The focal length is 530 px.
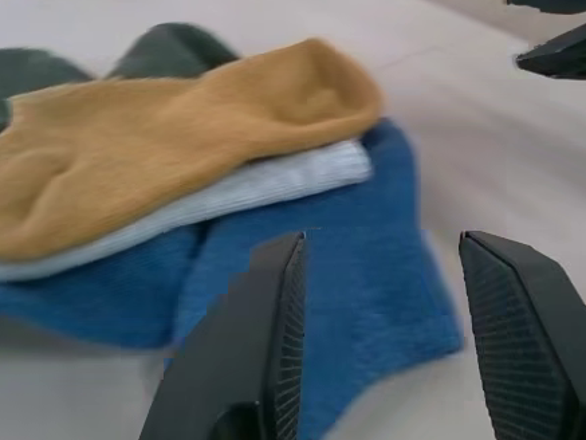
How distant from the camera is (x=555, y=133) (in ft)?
0.942

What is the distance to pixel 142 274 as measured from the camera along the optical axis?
0.171 meters

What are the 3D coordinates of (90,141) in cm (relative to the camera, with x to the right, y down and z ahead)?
(-7.3, -2.8, 19.6)

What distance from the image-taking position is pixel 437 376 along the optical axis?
0.542 ft

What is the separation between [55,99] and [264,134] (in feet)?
0.274

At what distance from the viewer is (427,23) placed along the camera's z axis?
0.401 metres

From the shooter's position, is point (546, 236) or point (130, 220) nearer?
point (130, 220)

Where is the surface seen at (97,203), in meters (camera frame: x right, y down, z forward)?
(-0.061, -0.005, 0.171)

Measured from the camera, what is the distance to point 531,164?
261 millimetres

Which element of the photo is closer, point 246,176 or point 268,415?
point 268,415

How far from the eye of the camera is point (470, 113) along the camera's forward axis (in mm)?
297

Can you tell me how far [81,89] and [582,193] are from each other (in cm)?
23.0

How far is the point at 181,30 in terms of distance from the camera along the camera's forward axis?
10.80 inches

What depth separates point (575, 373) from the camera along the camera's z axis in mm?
60

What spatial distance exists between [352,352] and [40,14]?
1.052 ft

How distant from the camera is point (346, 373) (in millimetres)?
152

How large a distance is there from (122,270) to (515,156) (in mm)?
199

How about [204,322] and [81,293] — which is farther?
[81,293]

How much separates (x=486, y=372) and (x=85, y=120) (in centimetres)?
17.4

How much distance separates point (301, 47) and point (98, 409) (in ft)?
0.570

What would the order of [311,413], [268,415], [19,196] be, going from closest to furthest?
[268,415]
[311,413]
[19,196]

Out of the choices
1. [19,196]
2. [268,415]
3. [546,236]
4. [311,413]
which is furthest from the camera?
[546,236]

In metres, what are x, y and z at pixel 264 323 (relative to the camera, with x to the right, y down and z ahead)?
(-0.004, 0.014, 0.071)
